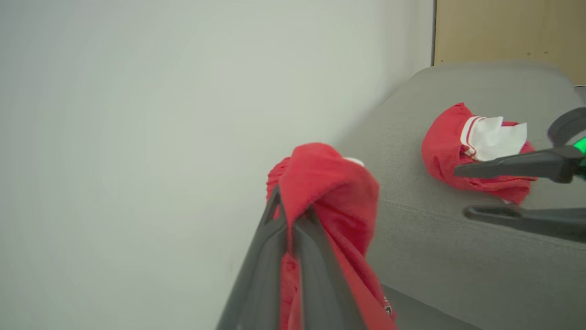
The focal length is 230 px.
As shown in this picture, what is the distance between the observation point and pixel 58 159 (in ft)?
0.875

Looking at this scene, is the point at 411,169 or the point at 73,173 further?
the point at 411,169

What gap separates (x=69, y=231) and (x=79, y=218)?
20 mm

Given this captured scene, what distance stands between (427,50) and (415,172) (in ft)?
4.179

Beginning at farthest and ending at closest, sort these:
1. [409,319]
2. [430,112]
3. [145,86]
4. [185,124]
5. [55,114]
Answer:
[430,112], [409,319], [185,124], [145,86], [55,114]

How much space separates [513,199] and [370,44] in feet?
2.201

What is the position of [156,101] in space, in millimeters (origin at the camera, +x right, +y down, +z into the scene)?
(-206, -87, 339)

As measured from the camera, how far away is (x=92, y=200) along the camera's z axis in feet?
0.984

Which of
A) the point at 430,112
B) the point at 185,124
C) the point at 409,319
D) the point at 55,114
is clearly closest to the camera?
the point at 55,114

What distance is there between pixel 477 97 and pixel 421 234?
475mm

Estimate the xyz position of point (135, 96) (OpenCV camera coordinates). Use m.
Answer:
(-0.225, -0.091, 0.317)

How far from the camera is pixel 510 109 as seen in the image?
1.629 ft

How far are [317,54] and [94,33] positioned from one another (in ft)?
1.532

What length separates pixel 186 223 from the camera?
410 mm

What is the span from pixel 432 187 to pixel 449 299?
0.194 metres

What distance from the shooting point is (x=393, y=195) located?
1.301ft

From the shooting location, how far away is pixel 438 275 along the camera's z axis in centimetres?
36.2

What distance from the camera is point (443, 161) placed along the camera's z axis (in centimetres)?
32.8

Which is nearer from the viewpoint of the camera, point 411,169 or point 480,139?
point 480,139

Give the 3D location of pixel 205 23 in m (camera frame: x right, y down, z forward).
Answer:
(-0.144, -0.227, 0.369)

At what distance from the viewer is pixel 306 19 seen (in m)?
0.533

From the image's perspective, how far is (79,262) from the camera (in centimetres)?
29.8

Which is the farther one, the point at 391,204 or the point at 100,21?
the point at 391,204
